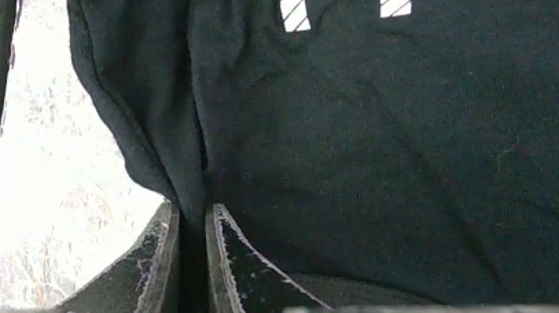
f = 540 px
- the black cloth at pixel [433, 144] depth: 0.132 metres.
- the black cloth horizontal side vs hand: Right.
